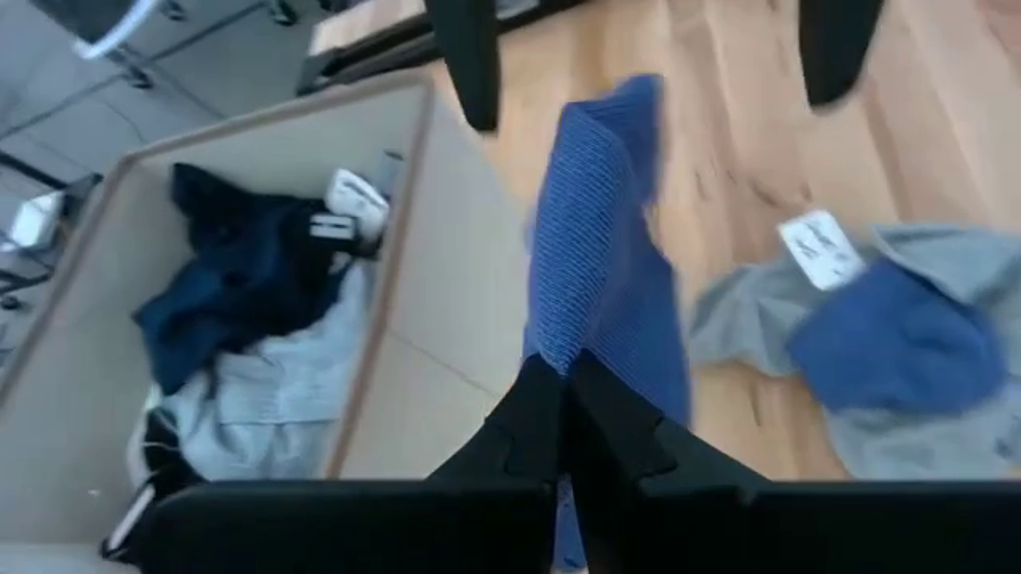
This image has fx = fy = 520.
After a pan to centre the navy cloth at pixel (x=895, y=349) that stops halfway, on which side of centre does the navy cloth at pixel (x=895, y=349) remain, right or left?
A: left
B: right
B
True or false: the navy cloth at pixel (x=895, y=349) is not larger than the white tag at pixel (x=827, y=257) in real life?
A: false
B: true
A
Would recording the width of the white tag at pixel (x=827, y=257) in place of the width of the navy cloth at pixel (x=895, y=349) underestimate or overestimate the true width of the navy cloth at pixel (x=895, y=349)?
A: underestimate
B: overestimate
A
